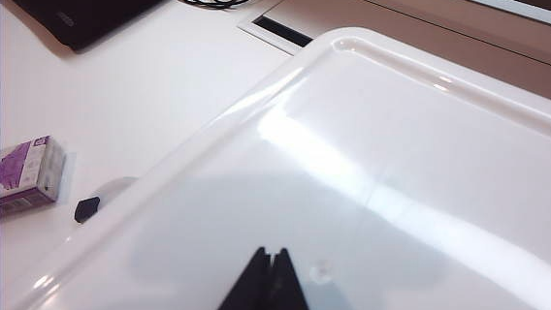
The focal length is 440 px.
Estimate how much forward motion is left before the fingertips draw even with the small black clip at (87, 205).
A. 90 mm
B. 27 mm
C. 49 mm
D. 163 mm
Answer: D.
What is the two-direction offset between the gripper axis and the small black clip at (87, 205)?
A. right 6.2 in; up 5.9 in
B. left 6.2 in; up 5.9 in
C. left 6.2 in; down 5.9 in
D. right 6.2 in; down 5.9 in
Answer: C.
